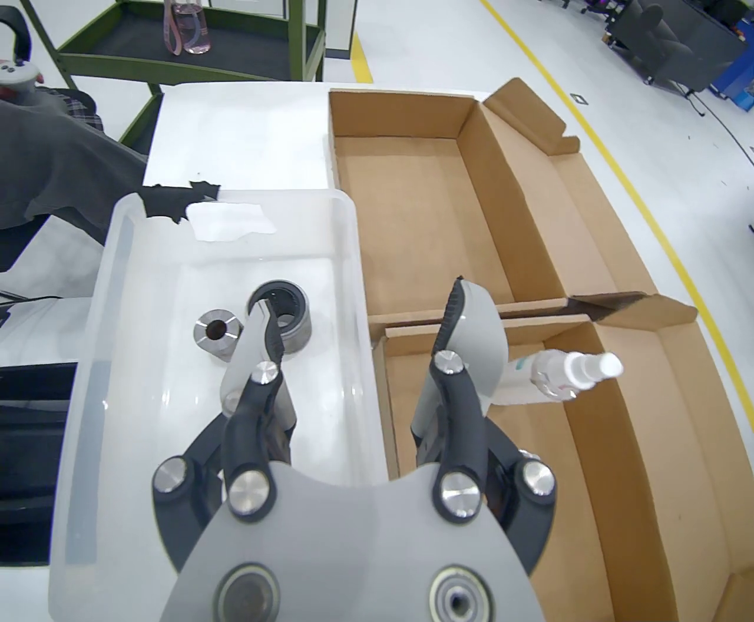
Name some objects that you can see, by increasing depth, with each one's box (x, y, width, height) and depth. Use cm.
- white spray bottle: [492, 350, 131, 55]; 20.8 cm
- black tape: [137, 181, 83, 43]; 23.2 cm
- clear plastic bin: [49, 190, 338, 432]; 25.4 cm
- cardboard box: [330, 79, 326, 239]; 37.4 cm
- pink water bottle: [169, 0, 42, 54]; 67.8 cm
- green metal cart: [20, 0, 307, 153]; 71.6 cm

